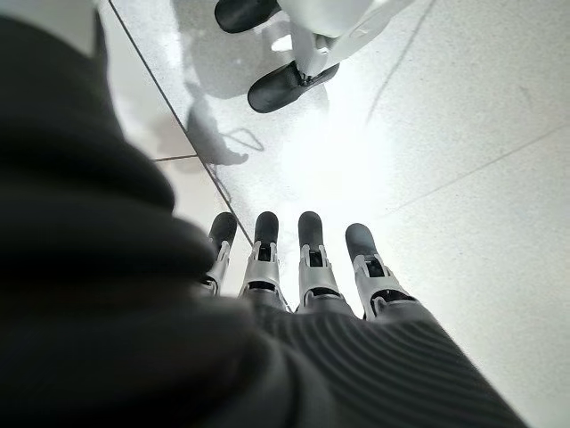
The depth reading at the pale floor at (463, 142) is 515 mm.
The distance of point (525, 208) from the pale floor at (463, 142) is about 199 mm.
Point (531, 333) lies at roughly 608 mm from the camera.
